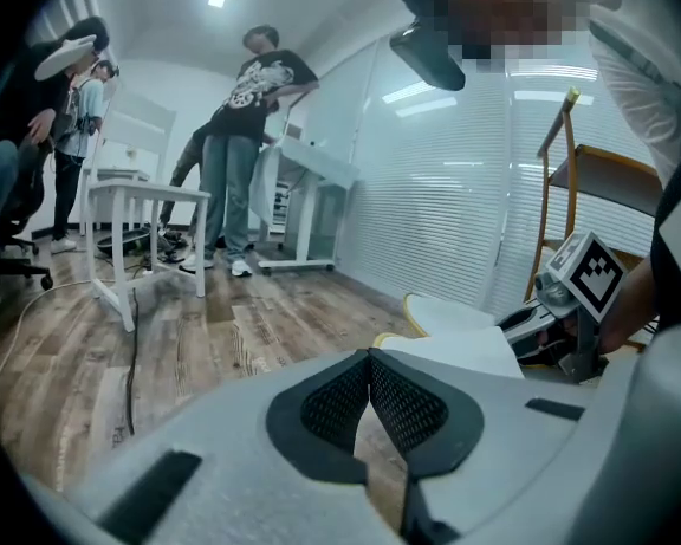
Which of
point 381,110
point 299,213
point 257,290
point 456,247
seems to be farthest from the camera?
point 299,213

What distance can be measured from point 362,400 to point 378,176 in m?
1.204

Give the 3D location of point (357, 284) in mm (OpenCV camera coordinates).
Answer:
(112, 79, 1160)

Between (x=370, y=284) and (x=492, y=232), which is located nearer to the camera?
(x=492, y=232)

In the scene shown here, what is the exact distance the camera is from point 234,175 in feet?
2.701

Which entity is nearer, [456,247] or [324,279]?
[456,247]

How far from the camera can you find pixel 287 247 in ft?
6.470

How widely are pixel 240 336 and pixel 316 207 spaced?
4.395 ft

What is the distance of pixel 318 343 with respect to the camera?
540mm

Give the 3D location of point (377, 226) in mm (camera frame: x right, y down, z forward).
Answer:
(235, -295, 1081)

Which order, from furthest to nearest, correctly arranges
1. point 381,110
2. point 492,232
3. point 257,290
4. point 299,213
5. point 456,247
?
point 299,213, point 381,110, point 257,290, point 456,247, point 492,232

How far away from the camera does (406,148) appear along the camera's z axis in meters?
0.868

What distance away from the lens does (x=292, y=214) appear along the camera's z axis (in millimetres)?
1896

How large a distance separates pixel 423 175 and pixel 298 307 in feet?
3.023

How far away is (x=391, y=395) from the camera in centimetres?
7.8

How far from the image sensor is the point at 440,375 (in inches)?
2.75

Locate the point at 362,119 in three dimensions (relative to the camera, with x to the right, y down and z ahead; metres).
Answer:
(0.141, -1.201, 1.109)

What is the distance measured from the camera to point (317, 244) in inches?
62.26

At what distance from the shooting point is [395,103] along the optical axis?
87.2 cm

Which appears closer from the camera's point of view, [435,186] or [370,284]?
[435,186]

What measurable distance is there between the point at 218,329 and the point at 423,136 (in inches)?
51.30

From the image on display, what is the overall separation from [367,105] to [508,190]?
1.244 metres

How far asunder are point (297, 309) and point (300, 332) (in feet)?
0.539
